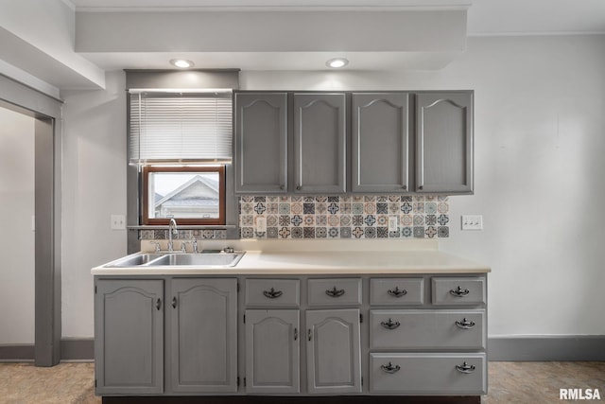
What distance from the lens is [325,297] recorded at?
1.90 metres

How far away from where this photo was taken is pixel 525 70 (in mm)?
2535

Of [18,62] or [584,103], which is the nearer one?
[18,62]

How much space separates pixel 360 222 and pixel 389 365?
1004 mm

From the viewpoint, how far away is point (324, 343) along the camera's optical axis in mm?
1899

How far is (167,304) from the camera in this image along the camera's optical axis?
6.23 feet

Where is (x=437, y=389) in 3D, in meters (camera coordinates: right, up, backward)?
(0.79, -1.09, -1.90)

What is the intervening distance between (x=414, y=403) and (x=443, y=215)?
1.32 metres

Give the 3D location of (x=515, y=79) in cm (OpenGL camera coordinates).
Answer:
(166, 96, -254)

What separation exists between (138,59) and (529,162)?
2.98 meters

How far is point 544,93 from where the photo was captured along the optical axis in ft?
8.30

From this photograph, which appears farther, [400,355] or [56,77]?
[56,77]

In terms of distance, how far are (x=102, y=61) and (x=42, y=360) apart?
2243 mm

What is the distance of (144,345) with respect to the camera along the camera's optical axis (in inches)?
74.7

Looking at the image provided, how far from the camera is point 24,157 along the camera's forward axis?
8.29ft

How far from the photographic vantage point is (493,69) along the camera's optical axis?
8.32 feet

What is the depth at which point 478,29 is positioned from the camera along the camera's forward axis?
2479 mm

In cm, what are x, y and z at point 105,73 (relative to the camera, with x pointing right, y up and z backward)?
(-151, 98, -250)

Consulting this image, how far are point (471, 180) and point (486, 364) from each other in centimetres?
113

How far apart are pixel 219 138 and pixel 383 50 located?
4.28ft

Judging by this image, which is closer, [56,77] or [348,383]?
[348,383]
